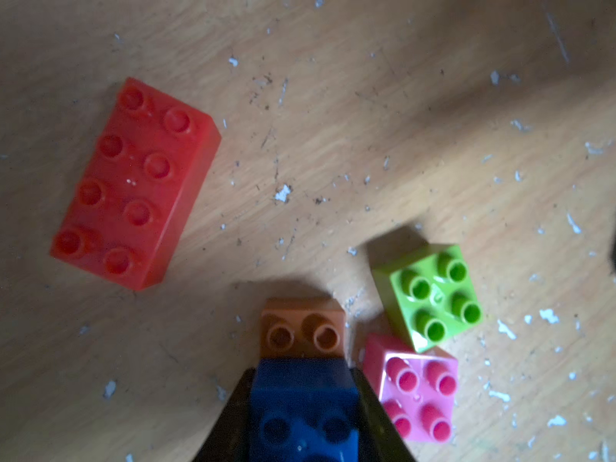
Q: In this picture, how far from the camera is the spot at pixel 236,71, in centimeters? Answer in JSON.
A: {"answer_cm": 10.7}
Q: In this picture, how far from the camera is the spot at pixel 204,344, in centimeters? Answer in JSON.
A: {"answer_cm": 10.4}
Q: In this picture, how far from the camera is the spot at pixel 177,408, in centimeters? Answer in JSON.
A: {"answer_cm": 10.2}
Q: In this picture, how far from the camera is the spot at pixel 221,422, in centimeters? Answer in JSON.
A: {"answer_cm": 6.7}
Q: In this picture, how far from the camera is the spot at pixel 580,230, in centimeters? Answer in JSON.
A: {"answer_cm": 13.6}
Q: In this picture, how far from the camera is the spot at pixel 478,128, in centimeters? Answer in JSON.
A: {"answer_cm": 12.6}
